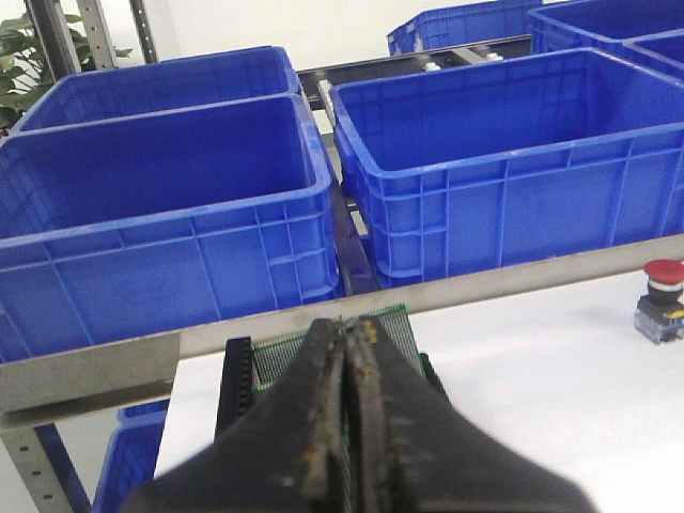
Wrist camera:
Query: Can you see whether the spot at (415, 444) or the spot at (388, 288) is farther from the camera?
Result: The spot at (388, 288) is more distant.
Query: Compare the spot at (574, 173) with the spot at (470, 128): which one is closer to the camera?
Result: Going with the spot at (574, 173).
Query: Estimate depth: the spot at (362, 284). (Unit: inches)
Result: It's roughly 24 in from the lens.
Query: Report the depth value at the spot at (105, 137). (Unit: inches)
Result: Close to 30 in.
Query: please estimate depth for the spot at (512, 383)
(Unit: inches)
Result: 19 in or so.
